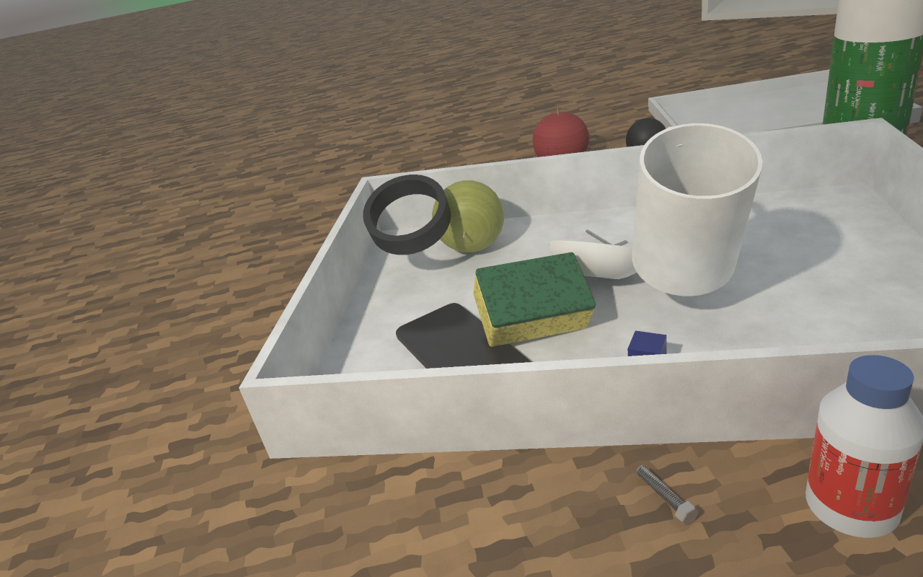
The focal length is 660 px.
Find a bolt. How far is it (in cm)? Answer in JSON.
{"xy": [681, 507], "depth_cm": 41.4}
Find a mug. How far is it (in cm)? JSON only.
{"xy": [690, 226], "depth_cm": 50.0}
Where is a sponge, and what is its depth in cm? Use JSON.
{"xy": [533, 298], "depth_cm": 57.3}
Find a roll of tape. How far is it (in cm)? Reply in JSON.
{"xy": [396, 192], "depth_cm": 73.0}
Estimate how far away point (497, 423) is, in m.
0.48
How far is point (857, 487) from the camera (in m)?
0.37
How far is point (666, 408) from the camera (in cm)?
45.9
